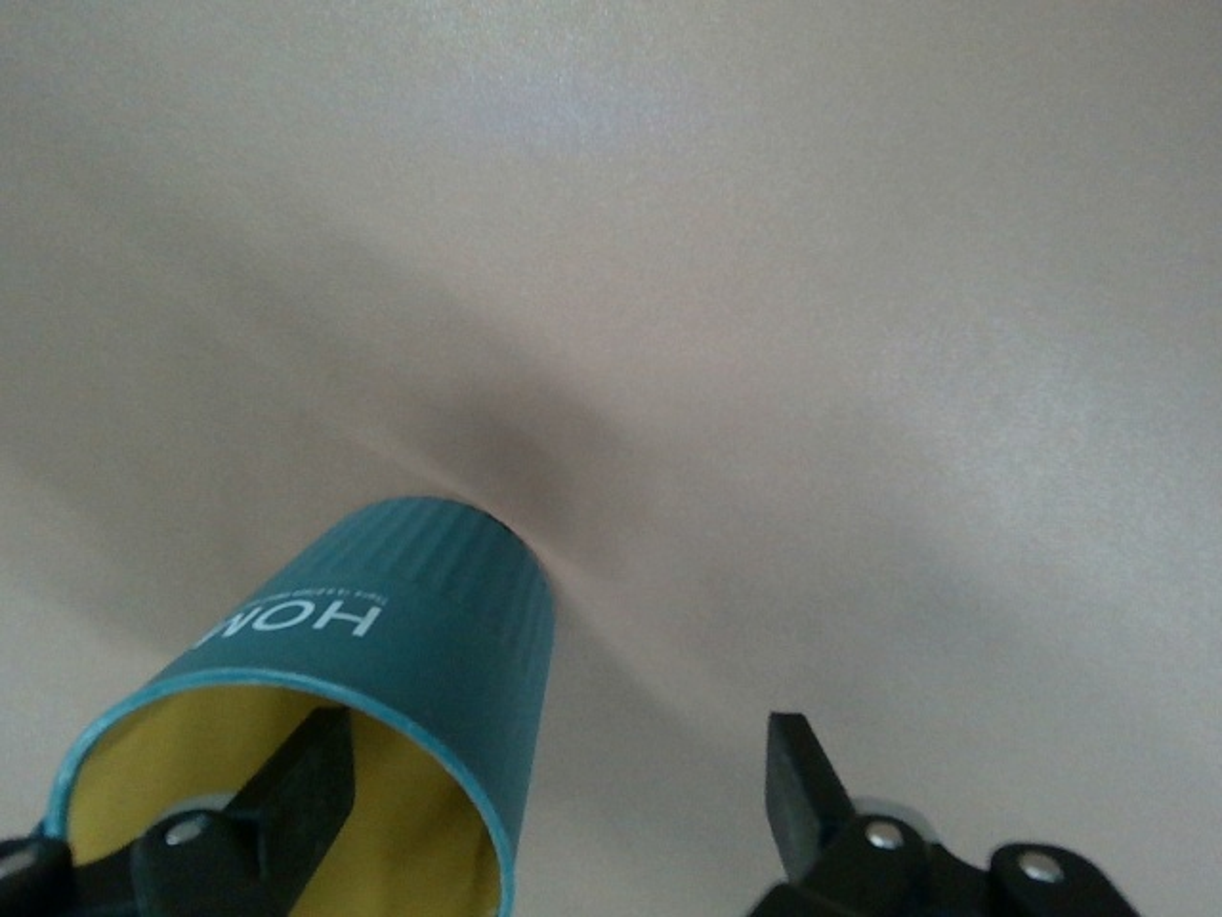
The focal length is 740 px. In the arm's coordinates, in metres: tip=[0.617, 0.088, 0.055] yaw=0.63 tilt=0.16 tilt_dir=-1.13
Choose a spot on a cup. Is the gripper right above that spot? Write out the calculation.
Cup: pixel (392, 621)
Spot straight below the gripper: (581, 622)
Error right in the picture ≈ -0.032 m
Error up in the picture ≈ 0.034 m
Picture right, in the arm's axes = (cos(yaw), sin(yaw)) = (cos(0.63), sin(0.63)) = (0.808, 0.589)
Picture up, in the arm's axes = (-sin(yaw), cos(yaw)) = (-0.589, 0.808)
Move = error right * picture right + error up * picture up = -0.032 * (0.808, 0.589) + 0.034 * (-0.589, 0.808) = (-0.046, 0.009) m
Target = tip + move = (0.617, 0.088) + (-0.046, 0.009) = (0.571, 0.097) m
Distance to move = sqrt((-0.046)^2 + 0.009^2) = 0.047 m
Lined up (within 0.02 m)? 0.047 >= 0.02, so no
